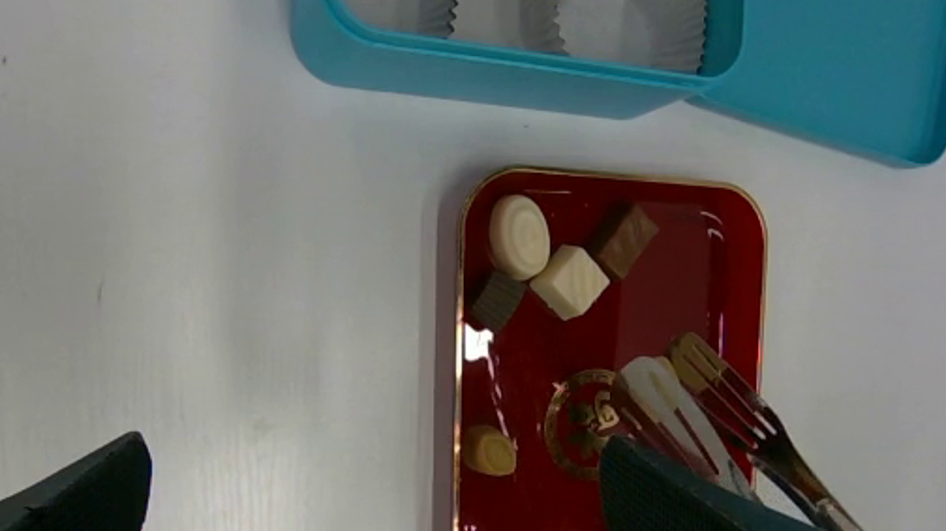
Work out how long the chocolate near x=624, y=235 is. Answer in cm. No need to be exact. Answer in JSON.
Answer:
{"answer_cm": 3}
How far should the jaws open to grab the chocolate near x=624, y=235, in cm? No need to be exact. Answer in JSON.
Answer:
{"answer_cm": 2}
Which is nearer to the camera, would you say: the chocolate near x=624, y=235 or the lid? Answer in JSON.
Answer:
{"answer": "chocolate"}
